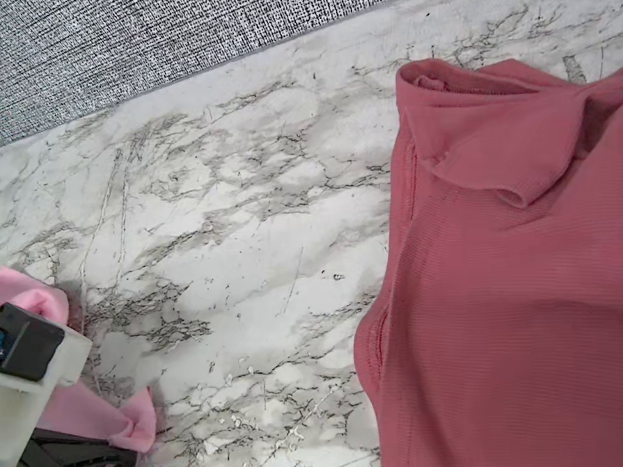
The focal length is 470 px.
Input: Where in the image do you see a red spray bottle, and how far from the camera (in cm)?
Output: No red spray bottle in view, so I can't say.
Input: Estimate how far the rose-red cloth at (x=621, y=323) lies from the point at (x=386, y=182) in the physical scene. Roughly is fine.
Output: Straight line: 20 cm.
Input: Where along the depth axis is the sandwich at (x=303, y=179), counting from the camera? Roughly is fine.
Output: I don't see any sandwich in this image.
